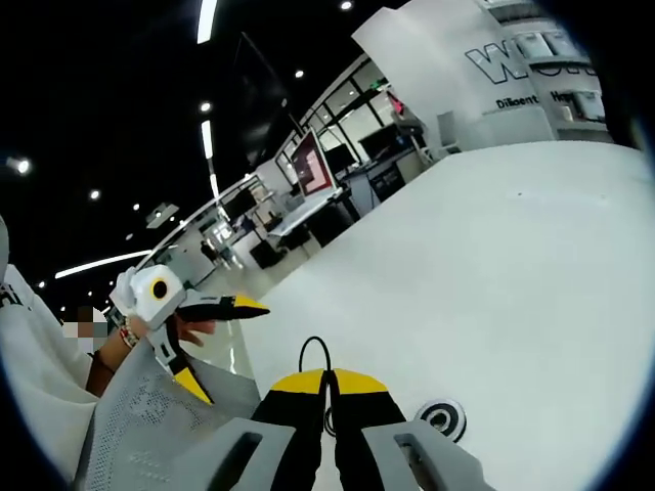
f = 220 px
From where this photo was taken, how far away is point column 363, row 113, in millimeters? The camera is 3055 millimeters from point column 363, row 113.
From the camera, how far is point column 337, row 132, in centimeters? Looks like 375.1 centimeters.
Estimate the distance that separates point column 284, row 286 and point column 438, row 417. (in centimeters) Roughly 49.4 centimeters.
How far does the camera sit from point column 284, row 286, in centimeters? I'd say 56.4 centimeters.
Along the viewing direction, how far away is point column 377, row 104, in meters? It's 2.776 meters away.
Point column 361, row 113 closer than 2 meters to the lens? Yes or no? no
